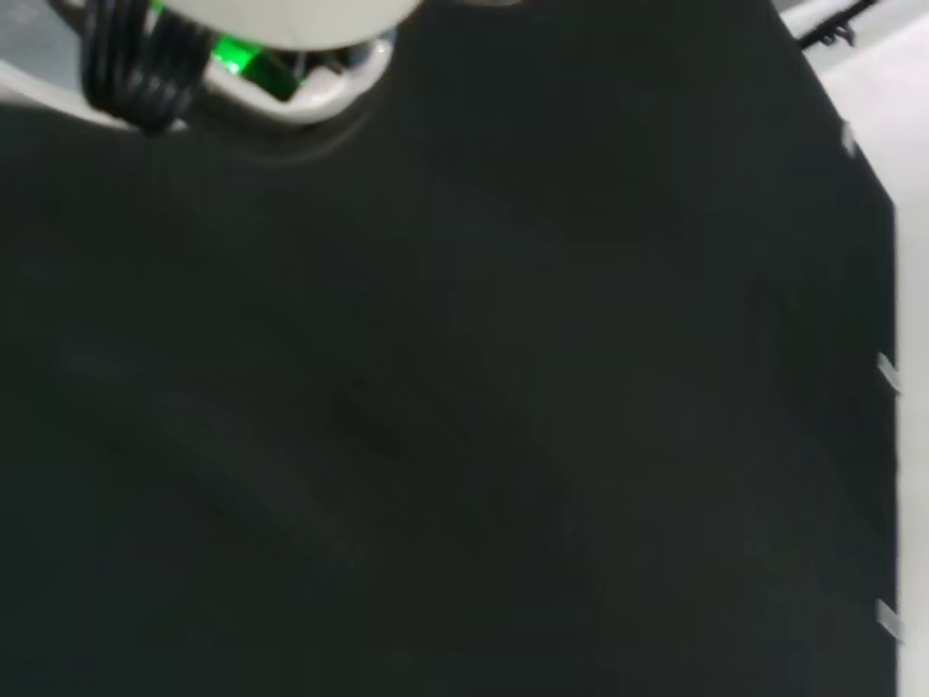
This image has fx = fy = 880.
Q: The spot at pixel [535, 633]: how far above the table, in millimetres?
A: 0 millimeters.
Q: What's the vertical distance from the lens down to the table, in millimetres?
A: 287 millimeters.
